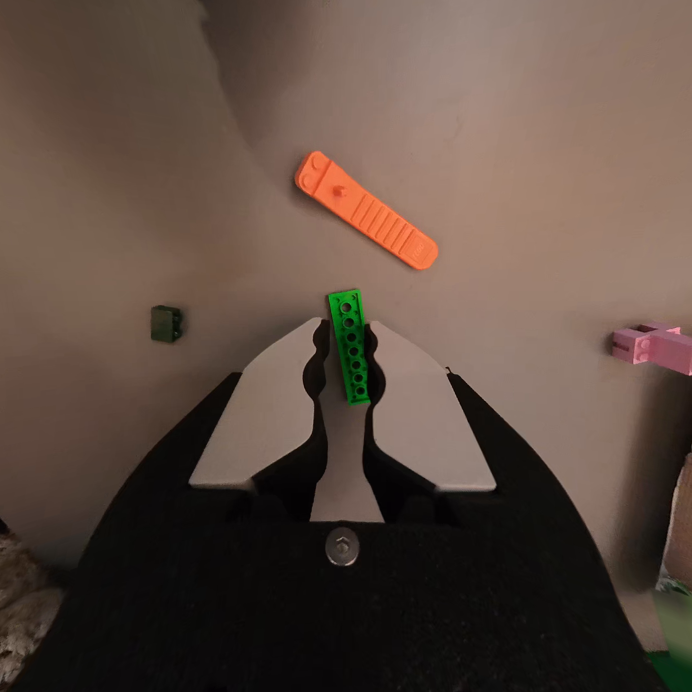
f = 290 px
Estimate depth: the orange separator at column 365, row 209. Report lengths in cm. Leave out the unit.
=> 13.1
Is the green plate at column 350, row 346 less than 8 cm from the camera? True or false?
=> false
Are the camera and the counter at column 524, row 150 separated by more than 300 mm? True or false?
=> false
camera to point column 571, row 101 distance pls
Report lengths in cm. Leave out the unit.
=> 12.7
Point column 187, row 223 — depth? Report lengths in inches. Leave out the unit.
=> 5.2
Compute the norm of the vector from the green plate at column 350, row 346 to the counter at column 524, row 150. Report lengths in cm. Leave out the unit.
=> 12.1
